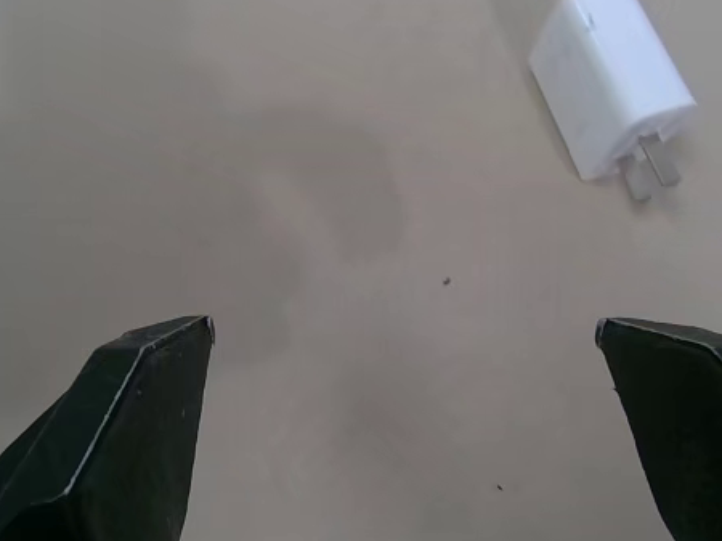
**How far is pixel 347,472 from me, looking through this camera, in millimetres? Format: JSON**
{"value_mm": 151}

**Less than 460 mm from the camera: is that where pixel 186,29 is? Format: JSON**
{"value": true}

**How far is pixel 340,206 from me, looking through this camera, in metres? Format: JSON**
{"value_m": 0.177}

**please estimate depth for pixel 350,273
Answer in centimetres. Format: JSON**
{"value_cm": 17.0}

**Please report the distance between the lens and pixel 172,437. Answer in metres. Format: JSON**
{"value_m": 0.083}

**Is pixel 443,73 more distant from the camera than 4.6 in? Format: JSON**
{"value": true}

